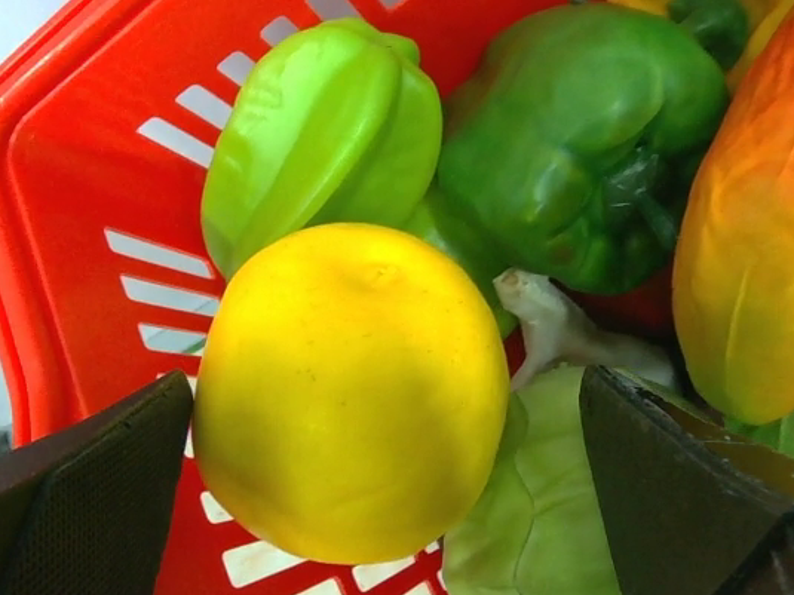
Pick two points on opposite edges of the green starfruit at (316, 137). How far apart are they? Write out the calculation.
Physical size ≈ 6.6 cm
Edges: (207, 171), (438, 101)
Size in the image = sqrt((438 - 207)^2 + (171 - 101)^2) = 241 px
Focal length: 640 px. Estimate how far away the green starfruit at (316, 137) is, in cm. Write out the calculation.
Distance from the camera = focal length * physical size / size in the image = 640 * 6.6 / 241 = 17.5 cm
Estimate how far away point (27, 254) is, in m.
0.15
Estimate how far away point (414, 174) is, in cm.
17.5
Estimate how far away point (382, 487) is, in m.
0.13
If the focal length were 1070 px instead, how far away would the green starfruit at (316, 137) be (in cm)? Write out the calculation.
Distance from the camera = focal length * physical size / size in the image = 1070 * 6.6 / 241 = 29.3 cm
